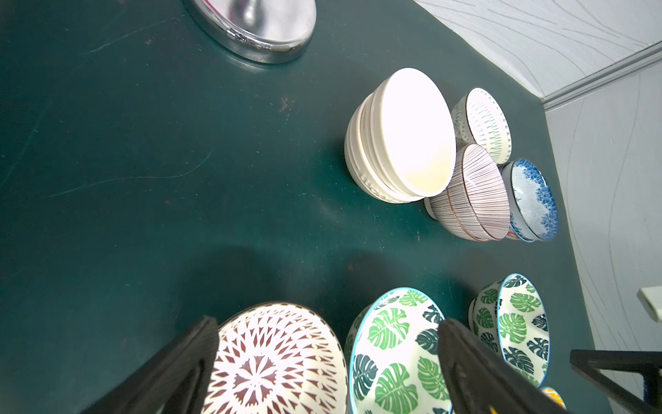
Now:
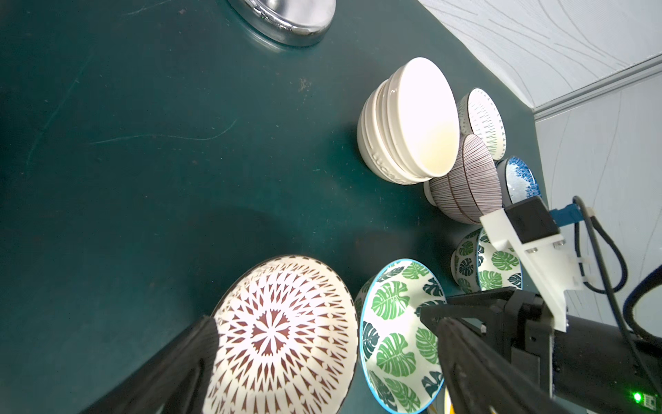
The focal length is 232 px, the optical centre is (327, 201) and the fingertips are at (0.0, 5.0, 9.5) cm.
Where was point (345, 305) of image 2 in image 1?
[332, 349]
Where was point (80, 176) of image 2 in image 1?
[42, 231]
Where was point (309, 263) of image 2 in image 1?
[289, 308]
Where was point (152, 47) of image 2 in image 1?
[117, 84]
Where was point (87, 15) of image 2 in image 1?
[45, 58]
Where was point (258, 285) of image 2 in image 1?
[238, 332]
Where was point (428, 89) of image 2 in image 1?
[415, 102]
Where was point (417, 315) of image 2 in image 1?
[418, 343]
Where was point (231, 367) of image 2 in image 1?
out of view
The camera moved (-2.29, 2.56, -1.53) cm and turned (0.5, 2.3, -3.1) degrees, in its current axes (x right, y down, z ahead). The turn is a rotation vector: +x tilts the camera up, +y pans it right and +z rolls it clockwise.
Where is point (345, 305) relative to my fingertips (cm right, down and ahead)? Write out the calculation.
Same point in image 1: (332, 349)
Lens distortion: small
Corrected for the turn = (332, 349) rotated by (-0.5, -2.3, 3.1) degrees = (315, 352)
Parallax in y = 352 − 305 = 47 px
Pixels from centre = 352 − 201 = 151 px
Depth = (focal length × move down − pixels from centre × move ahead) ÷ parallax = (232 × 2.56 − 151 × (-1.53)) ÷ 47 = (593.92 − (-231.03)) ÷ 47 = 824.95 ÷ 47 = 17.6 cm
Right of the camera ≈ 1.3 cm
Down from the camera ≈ 7.4 cm
From the fingertips = (right, down, depth) − fingertips = (1.3, 7.4, 17.6) − (0.0, 5.0, 9.5) = (1.3, 2.4, 8.1) cm
Is that point where the fingertips would close? no
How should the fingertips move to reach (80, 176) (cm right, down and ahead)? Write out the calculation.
Same point in image 1: (42, 231)
Lens distortion: small
Corrected for the turn = (42, 231) rotated by (-0.5, -2.3, 3.1) degrees = (16, 218)
Parallax in x = 16 − 80 = -64 px
Pixels from centre = 16 − 327 = -311 px
Depth = (focal length × move right − pixels from centre × move ahead) ÷ parallax = (232 × (-2.29) − (-311) × (-1.53)) ÷ (-64) = (-531.28 − 475.83) ÷ (-64) = -1007.11 ÷ (-64) = 15.7 cm
Right of the camera = (x − centre x) × depth ÷ focal length = (80 − 327) × 15.7 ÷ 232 = -16.7 cm
Down from the camera = (y − centre y) × depth ÷ focal length = (176 − 201) × 15.7 ÷ 232 = -1.7 cm
From the fingertips = (right, down, depth) − fingertips = (-16.7, -1.7, 15.7) − (0.0, 5.0, 9.5) = (-16.7, -6.7, 6.2) cm
Is that point where the fingertips would close? no
